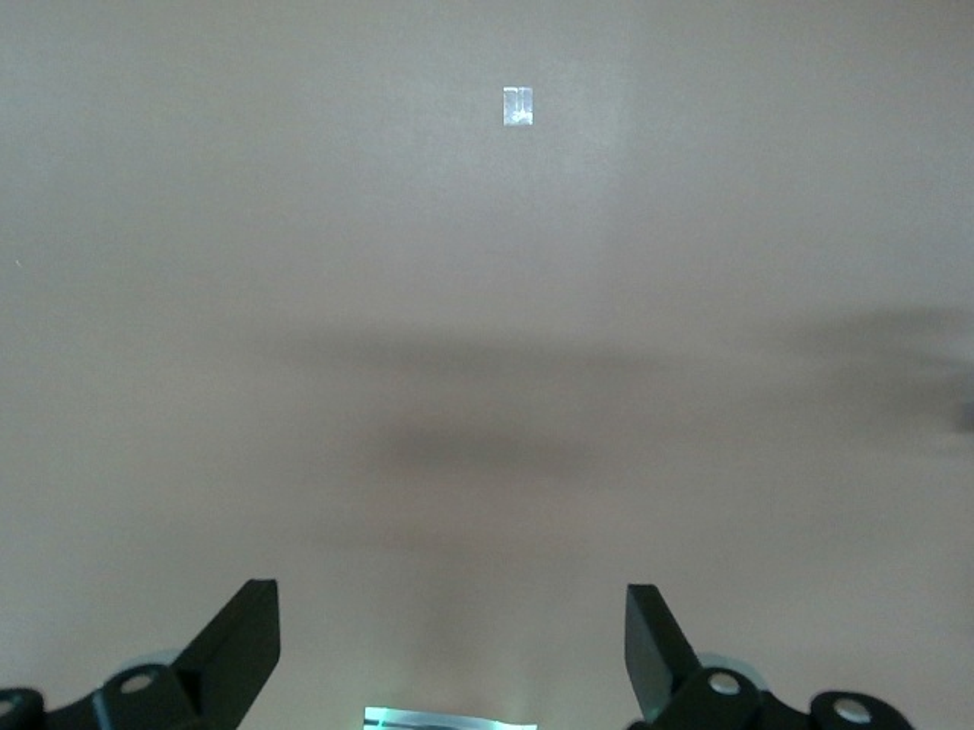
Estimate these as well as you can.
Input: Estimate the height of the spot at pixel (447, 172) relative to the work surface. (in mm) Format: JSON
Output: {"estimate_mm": 0}
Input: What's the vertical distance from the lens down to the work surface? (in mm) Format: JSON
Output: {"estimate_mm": 543}
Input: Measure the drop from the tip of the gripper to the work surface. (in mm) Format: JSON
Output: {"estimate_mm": 402}
